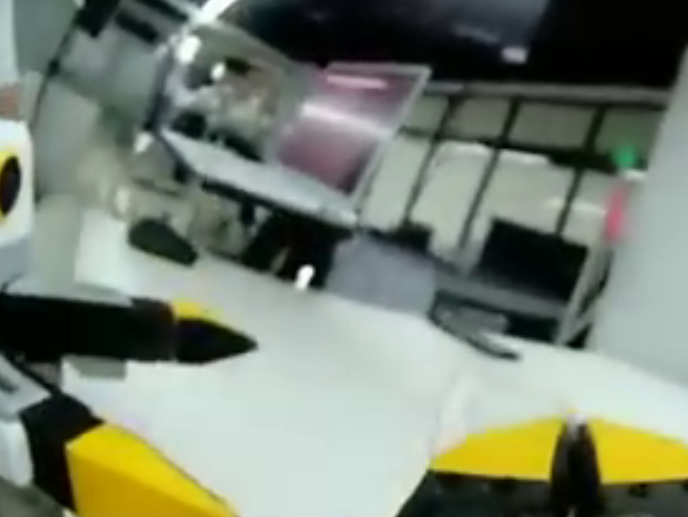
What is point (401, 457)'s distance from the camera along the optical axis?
37.4 centimetres

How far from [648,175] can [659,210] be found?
25.0 centimetres

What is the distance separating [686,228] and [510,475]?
122.68 inches

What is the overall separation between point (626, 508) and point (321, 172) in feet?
2.755

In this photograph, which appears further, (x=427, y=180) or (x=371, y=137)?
(x=427, y=180)

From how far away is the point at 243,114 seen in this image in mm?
4425

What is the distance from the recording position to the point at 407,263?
2.621m

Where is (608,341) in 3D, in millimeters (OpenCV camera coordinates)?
(1484, 519, 2790)

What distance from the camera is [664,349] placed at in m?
2.534

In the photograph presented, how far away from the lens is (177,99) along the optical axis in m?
5.010

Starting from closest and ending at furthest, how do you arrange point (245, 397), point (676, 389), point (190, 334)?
point (190, 334) < point (245, 397) < point (676, 389)

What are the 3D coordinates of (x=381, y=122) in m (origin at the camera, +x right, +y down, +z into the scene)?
(0.054, -0.207, 0.808)

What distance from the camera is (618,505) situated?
6.9cm

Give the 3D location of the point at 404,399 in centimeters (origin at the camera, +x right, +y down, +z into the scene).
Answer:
(5.1, 13.5, 50.3)

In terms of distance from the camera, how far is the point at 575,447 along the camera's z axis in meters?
0.101

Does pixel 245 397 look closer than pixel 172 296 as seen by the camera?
Yes

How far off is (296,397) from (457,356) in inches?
15.51

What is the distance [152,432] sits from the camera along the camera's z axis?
283 mm

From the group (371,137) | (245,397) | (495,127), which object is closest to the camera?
(245,397)

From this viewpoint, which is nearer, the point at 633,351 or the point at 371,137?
the point at 371,137

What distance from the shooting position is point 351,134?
86.2 cm

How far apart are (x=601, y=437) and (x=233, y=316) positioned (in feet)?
1.627

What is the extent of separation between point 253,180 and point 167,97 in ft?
16.345
